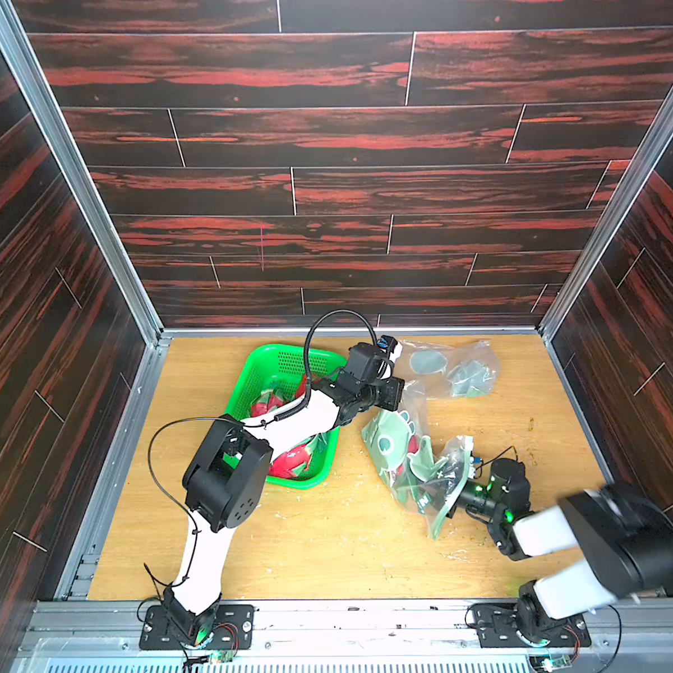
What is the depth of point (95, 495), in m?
0.966
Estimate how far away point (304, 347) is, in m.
0.826
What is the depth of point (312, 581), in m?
0.810
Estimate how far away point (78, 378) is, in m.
0.909
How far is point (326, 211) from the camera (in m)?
0.948
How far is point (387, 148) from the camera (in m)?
0.839
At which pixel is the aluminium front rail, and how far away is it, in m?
(346, 636), 0.749 m
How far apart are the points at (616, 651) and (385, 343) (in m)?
0.664
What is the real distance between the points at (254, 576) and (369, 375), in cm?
46.0
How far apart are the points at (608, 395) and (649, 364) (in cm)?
15.3
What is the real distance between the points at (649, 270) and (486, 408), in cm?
45.2
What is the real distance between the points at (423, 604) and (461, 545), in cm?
14.3
